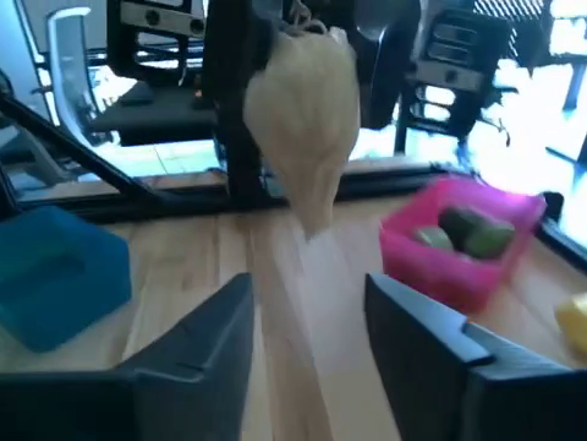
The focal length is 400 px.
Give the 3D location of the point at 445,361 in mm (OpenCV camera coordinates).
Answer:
(25, 23, 66)

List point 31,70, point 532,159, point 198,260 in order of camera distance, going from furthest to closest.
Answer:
1. point 532,159
2. point 31,70
3. point 198,260

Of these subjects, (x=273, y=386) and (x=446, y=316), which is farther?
(x=273, y=386)

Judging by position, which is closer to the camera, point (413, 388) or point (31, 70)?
point (413, 388)

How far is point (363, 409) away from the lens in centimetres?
31.1

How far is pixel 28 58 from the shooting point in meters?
2.815

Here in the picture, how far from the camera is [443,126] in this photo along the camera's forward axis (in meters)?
0.213

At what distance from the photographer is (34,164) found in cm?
174.9

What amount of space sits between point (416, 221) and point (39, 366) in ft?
1.412

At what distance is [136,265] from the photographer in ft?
1.618

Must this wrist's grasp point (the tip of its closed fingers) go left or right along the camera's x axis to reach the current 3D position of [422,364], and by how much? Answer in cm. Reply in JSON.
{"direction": "right", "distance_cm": 1.7}

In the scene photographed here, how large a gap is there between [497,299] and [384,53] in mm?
339

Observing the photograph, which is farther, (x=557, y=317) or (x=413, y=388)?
(x=557, y=317)

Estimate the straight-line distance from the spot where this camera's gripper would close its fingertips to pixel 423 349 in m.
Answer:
0.040

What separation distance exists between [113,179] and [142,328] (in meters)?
0.275

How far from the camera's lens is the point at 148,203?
598mm

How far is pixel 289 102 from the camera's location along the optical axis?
0.418ft

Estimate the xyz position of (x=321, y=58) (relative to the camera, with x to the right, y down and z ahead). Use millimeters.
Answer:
(9, -51, 127)

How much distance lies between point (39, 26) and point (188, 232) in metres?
2.900

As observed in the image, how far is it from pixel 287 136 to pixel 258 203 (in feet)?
1.594

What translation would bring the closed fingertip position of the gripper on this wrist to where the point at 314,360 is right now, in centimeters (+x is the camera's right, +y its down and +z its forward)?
(1.2, 10.6, 24.5)

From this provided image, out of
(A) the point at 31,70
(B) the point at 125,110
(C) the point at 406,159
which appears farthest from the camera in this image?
(A) the point at 31,70

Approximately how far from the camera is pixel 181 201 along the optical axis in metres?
0.599

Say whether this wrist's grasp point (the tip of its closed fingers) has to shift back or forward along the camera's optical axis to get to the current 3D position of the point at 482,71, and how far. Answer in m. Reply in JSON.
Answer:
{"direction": "forward", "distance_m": 0.089}

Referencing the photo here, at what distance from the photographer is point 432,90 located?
209 mm

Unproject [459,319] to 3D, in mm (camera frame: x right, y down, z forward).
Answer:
(32, 19, 79)

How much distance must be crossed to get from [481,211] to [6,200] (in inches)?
25.18
